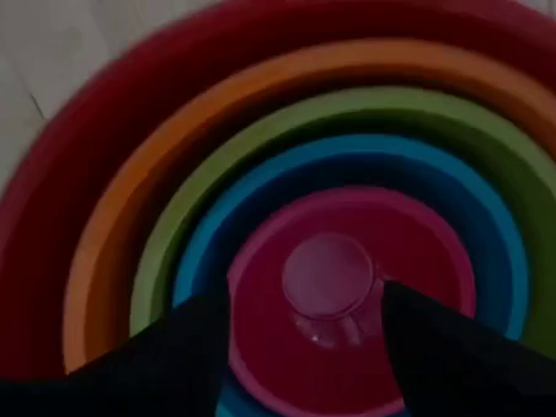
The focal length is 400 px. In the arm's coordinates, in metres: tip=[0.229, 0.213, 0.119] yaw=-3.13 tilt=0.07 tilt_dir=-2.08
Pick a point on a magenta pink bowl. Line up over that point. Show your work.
Magenta pink bowl: at (327, 277)
Spot straight below the gripper: (288, 220)
Error right in the picture ≈ 0.021 m
Error up in the picture ≈ -0.032 m
Picture right, in the arm's axes = (cos(yaw), sin(yaw)) = (cos(-3.13), sin(-3.13)) = (-1.000, -0.012)
Picture up, in the arm's axes = (-sin(yaw), cos(yaw)) = (0.012, -1.000)
Move = error right × picture right + error up × picture up = 0.021 × (-1.000, -0.012) + (-0.032) × (0.012, -1.000) = (-0.021, 0.032) m
New position = tip + move = (0.229, 0.213) + (-0.021, 0.032) = (0.208, 0.245) m
Distance to move = √((-0.021)² + 0.032²) = 0.038 m
Already lined up (within 0.02 m)? 0.038 ≥ 0.02, so no
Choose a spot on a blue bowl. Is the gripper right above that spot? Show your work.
Blue bowl: at (364, 158)
Spot straight below the gripper: (288, 220)
Error right in the picture ≈ 0.028 m
Error up in the picture ≈ 0.029 m
Picture right, in the arm's axes = (cos(yaw), sin(yaw)) = (cos(-3.13), sin(-3.13)) = (-1.000, -0.012)
Picture up, in the arm's axes = (-sin(yaw), cos(yaw)) = (0.012, -1.000)
Move = error right × picture right + error up × picture up = 0.028 × (-1.000, -0.012) + 0.029 × (0.012, -1.000) = (-0.028, -0.029) m
New position = tip + move = (0.229, 0.213) + (-0.028, -0.029) = (0.201, 0.184) m
Distance to move = √((-0.028)² + (-0.029)²) = 0.040 m
Lined up (within 0.02 m)? 0.040 ≥ 0.02, so no
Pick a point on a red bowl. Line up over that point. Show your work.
Red bowl: at (20, 234)
Spot straight below the gripper: (288, 220)
Error right in the picture ≈ -0.090 m
Error up in the picture ≈ 0.009 m (measured parallel to the ground, though from here the point appears below the landing spot)
Picture right, in the arm's axes = (cos(yaw), sin(yaw)) = (cos(-3.13), sin(-3.13)) = (-1.000, -0.012)
Picture up, in the arm's axes = (-sin(yaw), cos(yaw)) = (0.012, -1.000)
Move = error right × picture right + error up × picture up = -0.090 × (-1.000, -0.012) + 0.009 × (0.012, -1.000) = (0.090, -0.008) m
New position = tip + move = (0.229, 0.213) + (0.090, -0.008) = (0.319, 0.205) m
Distance to move = √(0.090² + (-0.008)²) = 0.090 m
Already lined up (within 0.02 m)? 0.090 ≥ 0.02, so no
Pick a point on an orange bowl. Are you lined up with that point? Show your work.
Orange bowl: at (364, 64)
Spot straight below the gripper: (288, 220)
Error right in the picture ≈ 0.021 m
Error up in the picture ≈ 0.061 m
Picture right, in the arm's axes = (cos(yaw), sin(yaw)) = (cos(-3.13), sin(-3.13)) = (-1.000, -0.012)
Picture up, in the arm's axes = (-sin(yaw), cos(yaw)) = (0.012, -1.000)
Move = error right × picture right + error up × picture up = 0.021 × (-1.000, -0.012) + 0.061 × (0.012, -1.000) = (-0.020, -0.061) m
New position = tip + move = (0.229, 0.213) + (-0.020, -0.061) = (0.209, 0.152) m
Distance to move = √((-0.020)² + (-0.061)²) = 0.064 m
Lined up (within 0.02 m)? 0.064 ≥ 0.02, so no
